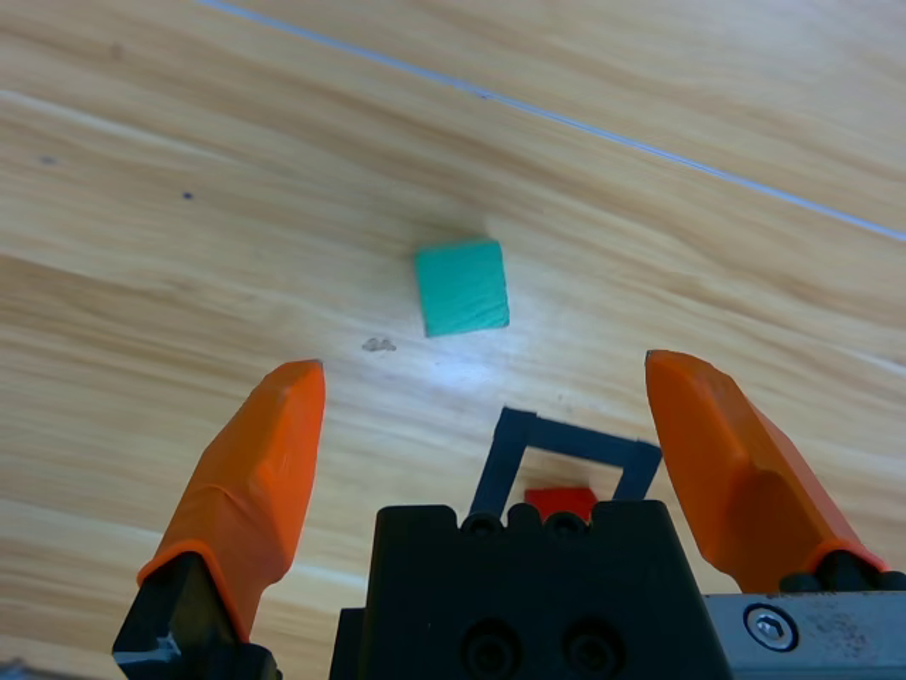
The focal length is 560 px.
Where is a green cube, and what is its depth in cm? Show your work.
Position in the image: (460, 275)
Edge pixels: (456, 244), (467, 330)
Size in the image = √((467 − 456)² + (330 − 244)²) = 87 px
Real size ≈ 4.0 cm
Distance = focal length × real size / size in the image = 560 × 4.0 / 87 = 25.7 cm
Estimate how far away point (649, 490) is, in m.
0.338
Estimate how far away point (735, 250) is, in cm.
30.2
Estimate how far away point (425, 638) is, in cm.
6.2
